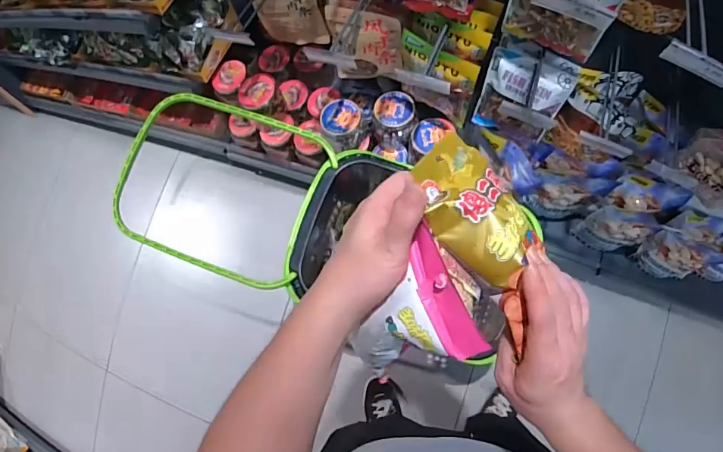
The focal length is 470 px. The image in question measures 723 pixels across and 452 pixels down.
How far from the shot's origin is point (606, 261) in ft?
4.00

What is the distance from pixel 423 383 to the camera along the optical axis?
1.25 meters

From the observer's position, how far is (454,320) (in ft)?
1.15

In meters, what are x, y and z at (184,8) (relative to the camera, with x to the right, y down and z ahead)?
(-0.467, -0.539, 1.018)

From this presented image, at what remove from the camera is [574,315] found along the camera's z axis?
0.35m

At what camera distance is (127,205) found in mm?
1500

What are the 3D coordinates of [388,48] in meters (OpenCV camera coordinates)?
(0.042, -0.377, 0.946)

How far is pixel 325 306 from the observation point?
35.8 centimetres

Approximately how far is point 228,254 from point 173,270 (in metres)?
0.26

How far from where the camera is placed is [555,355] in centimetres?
33.3

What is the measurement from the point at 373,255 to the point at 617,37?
0.77m

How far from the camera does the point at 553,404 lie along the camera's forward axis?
34.1cm

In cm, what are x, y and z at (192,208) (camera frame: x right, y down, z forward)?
(-55.7, -6.6, 146.4)

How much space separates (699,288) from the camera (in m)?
1.19
